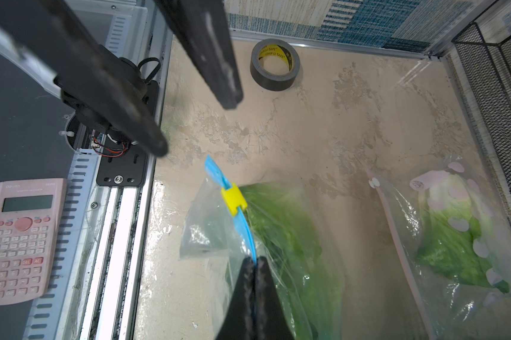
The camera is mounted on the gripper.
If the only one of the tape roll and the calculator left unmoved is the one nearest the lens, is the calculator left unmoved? Yes.
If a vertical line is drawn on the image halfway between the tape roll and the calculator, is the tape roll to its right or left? Right.
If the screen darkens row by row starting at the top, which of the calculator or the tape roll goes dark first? The tape roll.
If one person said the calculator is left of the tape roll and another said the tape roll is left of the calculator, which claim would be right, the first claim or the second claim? The first claim.
